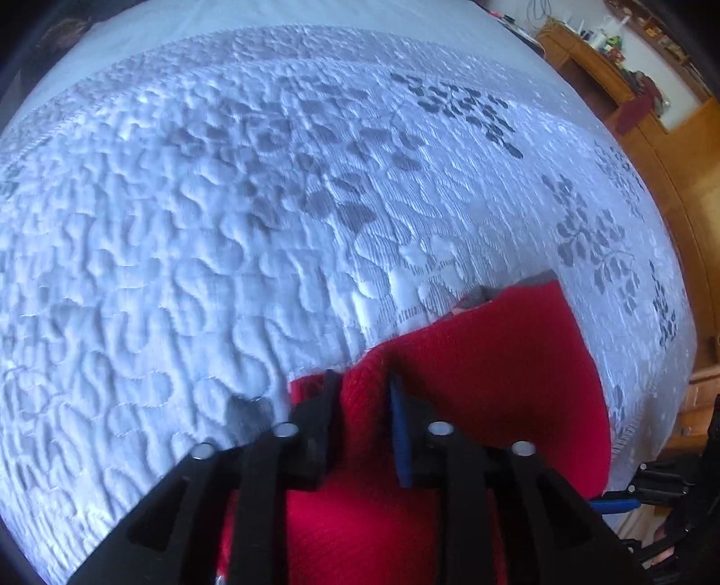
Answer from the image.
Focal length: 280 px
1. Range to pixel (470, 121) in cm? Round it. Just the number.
25
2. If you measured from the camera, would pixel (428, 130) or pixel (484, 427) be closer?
pixel (484, 427)
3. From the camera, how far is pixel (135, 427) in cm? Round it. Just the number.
10
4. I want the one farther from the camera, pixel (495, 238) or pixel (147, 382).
pixel (495, 238)
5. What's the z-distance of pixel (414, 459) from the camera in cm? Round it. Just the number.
7
